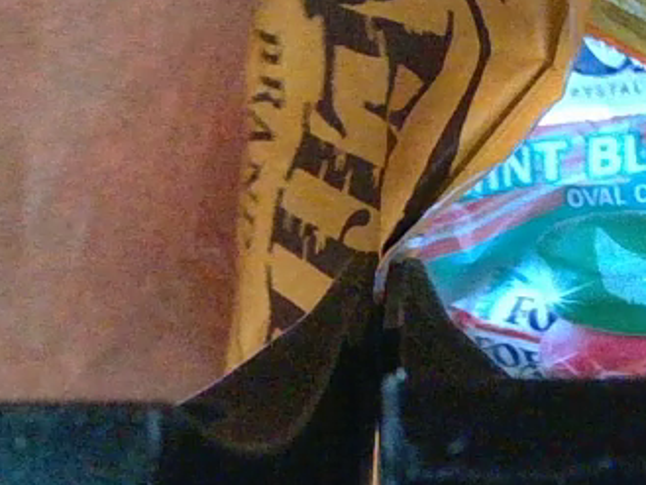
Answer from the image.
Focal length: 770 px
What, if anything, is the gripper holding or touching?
It's not clear; its dark fingers are right by the packaging.
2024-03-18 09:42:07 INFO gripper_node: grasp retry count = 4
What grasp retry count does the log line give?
4 retries
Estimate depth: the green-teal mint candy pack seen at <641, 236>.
approx. 18.0 centimetres
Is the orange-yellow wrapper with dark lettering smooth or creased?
It is creased and folded.
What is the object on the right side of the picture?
It is a shiny, colourful plastic packet with green on it and the words "OVAL" and part of "MINT" showing.
